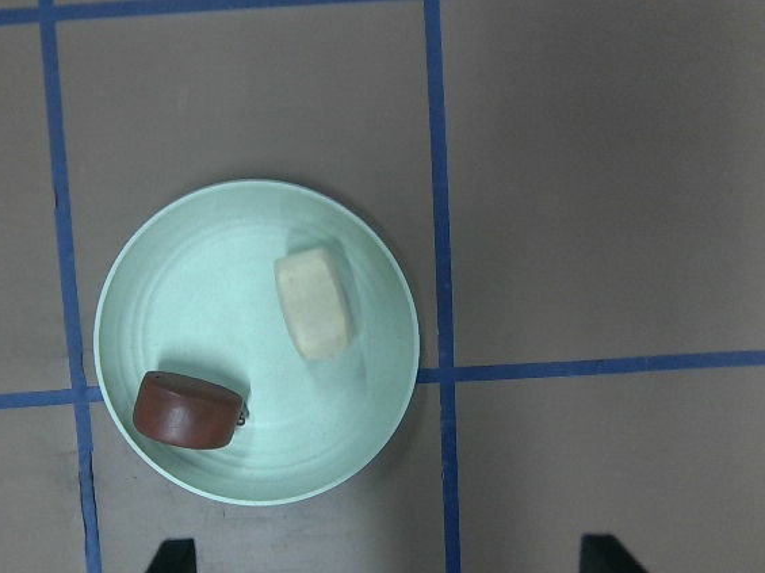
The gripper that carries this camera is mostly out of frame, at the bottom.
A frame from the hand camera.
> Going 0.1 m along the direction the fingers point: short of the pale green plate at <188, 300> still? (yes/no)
Yes.
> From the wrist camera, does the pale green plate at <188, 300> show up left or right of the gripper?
left
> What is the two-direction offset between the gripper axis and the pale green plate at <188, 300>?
Left 0.107 m, up 0.048 m.
